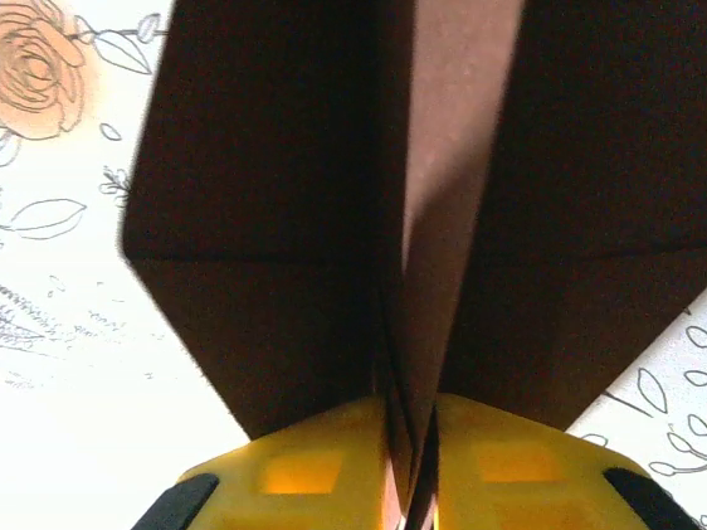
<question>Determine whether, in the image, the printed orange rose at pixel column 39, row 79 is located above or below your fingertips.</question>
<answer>Above.</answer>
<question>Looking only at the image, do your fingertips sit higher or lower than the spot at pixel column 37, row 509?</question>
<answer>Higher.</answer>
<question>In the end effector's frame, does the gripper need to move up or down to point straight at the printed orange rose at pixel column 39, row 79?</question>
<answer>Up.</answer>
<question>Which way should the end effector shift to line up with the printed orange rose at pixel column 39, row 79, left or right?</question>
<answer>Left.</answer>
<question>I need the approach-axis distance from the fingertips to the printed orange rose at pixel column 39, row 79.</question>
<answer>Approximately 0.032 meters.</answer>
